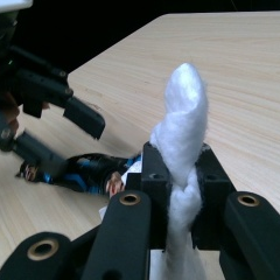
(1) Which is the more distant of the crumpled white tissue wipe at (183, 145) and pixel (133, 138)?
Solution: Farther: pixel (133, 138)
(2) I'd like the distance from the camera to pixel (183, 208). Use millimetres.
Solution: That's 77 mm.
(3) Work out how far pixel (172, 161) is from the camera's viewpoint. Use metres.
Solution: Somewhere near 0.087 m.
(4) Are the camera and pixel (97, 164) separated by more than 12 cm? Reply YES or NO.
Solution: YES
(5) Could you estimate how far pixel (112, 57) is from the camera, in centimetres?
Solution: About 53.1 cm.
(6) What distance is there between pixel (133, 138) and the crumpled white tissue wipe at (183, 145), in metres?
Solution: Estimated: 0.218 m.
